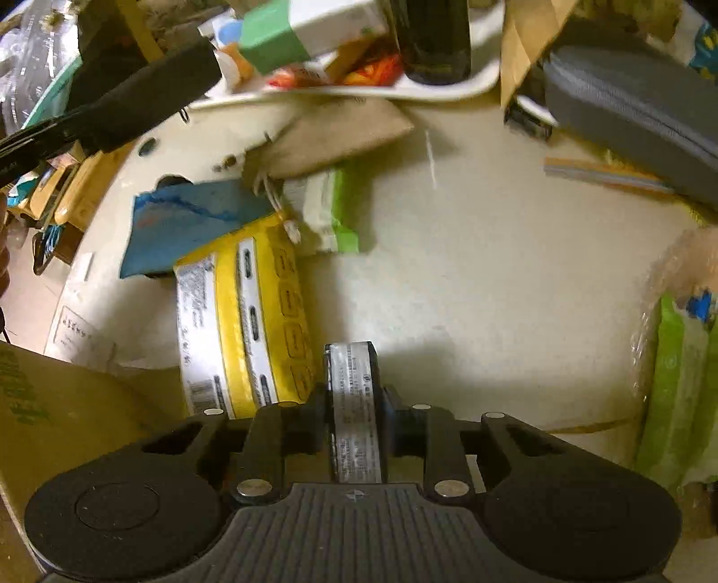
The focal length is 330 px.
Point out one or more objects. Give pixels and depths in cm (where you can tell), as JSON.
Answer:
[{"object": "yellow packet", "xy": [251, 323], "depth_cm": 18.0}, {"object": "blue cloth", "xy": [189, 220], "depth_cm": 23.0}, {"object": "white label", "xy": [352, 395], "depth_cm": 13.2}, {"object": "tan cloth pouch", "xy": [332, 135], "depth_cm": 21.7}, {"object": "grey zip case", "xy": [628, 103]}, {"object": "cardboard box", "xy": [67, 413]}]

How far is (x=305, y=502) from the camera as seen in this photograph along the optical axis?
4.9 centimetres

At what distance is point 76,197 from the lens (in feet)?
1.434

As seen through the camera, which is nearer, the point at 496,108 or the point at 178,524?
the point at 178,524

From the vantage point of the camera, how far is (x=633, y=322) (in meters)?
0.163

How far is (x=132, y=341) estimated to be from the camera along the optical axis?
261 millimetres

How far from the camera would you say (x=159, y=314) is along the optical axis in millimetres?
259

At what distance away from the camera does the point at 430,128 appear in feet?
0.785

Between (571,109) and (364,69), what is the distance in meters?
0.194

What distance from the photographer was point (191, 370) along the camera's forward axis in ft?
0.597

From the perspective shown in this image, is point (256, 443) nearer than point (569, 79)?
Yes

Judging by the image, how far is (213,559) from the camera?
34 mm

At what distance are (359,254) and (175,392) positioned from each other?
17.8cm

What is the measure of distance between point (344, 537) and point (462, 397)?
157 millimetres

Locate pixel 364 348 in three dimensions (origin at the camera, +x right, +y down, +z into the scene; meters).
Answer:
(0.004, 0.016, 0.144)

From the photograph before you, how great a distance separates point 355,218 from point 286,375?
12.1 centimetres

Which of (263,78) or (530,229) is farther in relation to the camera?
(263,78)

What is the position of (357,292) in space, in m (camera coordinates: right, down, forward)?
(0.002, -0.013, 0.218)
